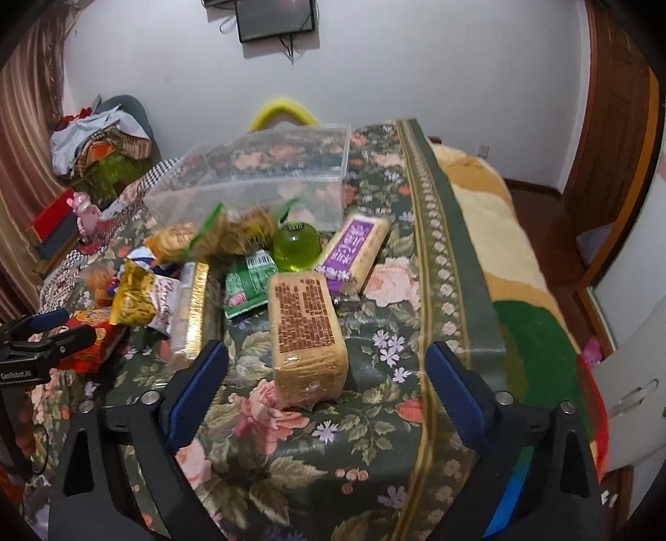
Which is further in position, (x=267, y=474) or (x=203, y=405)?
(x=267, y=474)

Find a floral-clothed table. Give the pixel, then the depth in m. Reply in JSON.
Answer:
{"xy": [375, 416], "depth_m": 0.163}

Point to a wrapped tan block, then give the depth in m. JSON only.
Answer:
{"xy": [306, 329], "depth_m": 0.159}

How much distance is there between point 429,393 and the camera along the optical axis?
0.168 metres

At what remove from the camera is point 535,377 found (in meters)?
0.159

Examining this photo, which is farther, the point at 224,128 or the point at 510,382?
the point at 224,128

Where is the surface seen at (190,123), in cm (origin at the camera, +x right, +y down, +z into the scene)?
(-83.9, -95.4, 123.9)

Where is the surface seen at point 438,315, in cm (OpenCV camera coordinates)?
(9.9, 3.4, 20.8)

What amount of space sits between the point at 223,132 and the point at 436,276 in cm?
156.6

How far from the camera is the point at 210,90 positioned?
109.7cm

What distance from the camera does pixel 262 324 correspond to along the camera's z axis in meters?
0.222

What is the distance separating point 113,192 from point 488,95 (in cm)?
229.9

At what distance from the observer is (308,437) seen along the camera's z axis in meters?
0.155

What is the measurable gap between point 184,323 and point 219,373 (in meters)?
0.125

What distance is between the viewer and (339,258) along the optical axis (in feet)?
0.798

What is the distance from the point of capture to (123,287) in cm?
19.9

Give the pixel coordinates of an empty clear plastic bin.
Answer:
(267, 167)

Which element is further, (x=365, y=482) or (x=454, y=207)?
(x=454, y=207)

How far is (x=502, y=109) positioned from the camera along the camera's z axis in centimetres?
104.6

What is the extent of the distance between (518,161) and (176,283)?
2.017 m
